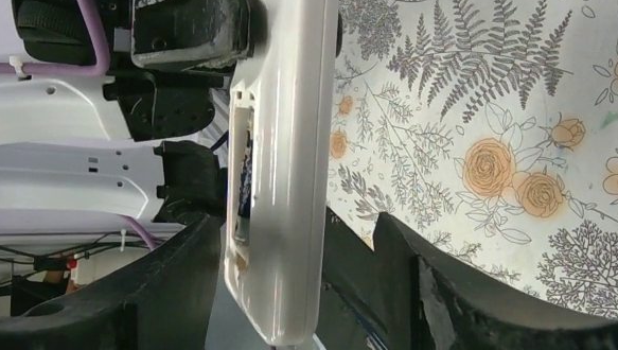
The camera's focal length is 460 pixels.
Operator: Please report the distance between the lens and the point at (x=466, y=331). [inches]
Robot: around 3 inches
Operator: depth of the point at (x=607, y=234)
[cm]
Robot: around 25 centimetres
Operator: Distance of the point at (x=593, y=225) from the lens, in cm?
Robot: around 25 centimetres
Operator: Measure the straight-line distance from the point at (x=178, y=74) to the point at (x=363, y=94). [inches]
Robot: around 7 inches
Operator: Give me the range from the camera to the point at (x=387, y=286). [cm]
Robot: around 13 centimetres
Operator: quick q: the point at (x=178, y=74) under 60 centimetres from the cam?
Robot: yes
